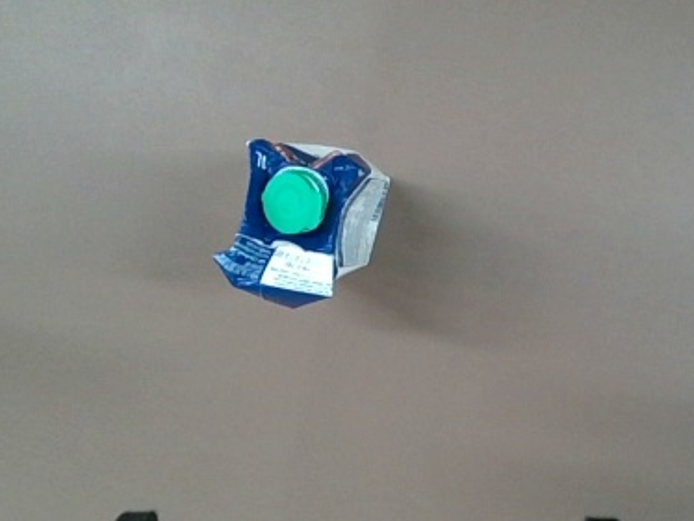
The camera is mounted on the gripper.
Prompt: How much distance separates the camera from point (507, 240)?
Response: Maybe 54.6 cm.

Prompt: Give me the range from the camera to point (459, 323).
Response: Estimated at 55.8 cm.

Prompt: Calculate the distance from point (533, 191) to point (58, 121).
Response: I get 36.9 cm.

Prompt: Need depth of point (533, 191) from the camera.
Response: Roughly 53.9 cm.

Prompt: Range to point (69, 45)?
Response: About 57.2 cm from the camera.

